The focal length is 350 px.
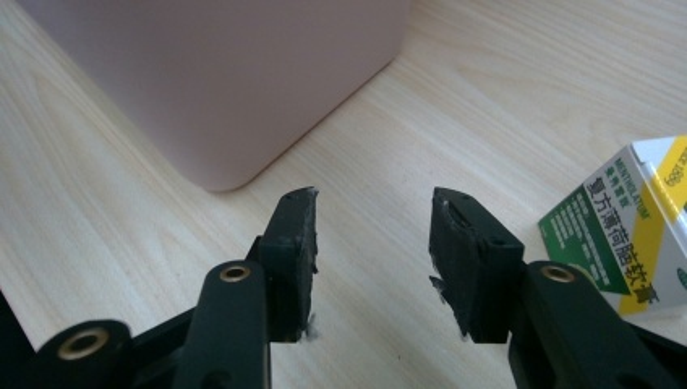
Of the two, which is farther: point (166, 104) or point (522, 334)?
point (166, 104)

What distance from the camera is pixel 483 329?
0.252 feet

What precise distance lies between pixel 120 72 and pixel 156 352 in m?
0.074

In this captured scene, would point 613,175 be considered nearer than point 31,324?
Yes

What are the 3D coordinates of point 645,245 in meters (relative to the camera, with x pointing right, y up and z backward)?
(0.087, -0.015, -0.101)

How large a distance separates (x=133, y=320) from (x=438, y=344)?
125mm

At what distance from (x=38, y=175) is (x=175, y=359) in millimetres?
176

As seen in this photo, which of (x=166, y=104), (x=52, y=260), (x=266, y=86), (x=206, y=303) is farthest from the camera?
(x=52, y=260)

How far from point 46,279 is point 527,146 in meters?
0.233

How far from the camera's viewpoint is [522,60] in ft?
0.664

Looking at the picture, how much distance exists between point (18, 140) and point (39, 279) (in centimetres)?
8.8

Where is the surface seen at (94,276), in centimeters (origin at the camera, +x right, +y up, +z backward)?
(-11.0, -3.6, -15.5)

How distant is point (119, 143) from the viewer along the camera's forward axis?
187 millimetres

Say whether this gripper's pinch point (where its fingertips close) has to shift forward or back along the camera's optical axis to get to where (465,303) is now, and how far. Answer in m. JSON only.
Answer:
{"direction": "back", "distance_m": 0.033}

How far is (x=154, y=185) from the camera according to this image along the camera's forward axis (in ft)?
0.572

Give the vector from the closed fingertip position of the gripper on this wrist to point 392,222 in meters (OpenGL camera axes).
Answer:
(0.014, -0.006, -0.048)

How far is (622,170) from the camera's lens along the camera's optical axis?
0.106 meters

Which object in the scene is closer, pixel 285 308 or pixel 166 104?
pixel 285 308

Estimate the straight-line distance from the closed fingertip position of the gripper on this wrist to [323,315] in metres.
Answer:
0.055

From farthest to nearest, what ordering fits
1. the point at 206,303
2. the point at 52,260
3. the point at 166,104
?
the point at 52,260 > the point at 166,104 > the point at 206,303

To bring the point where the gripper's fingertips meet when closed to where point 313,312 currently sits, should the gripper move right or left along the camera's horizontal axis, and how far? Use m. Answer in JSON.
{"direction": "left", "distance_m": 0.021}

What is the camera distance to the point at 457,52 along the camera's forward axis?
207mm

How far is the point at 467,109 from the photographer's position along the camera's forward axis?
188mm

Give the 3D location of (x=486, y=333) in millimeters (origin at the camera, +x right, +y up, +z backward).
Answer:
(32, -31, -77)

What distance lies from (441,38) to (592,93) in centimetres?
8.9

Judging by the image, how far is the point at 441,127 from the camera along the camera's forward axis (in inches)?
7.22

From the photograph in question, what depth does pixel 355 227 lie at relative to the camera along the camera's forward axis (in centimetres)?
16.0
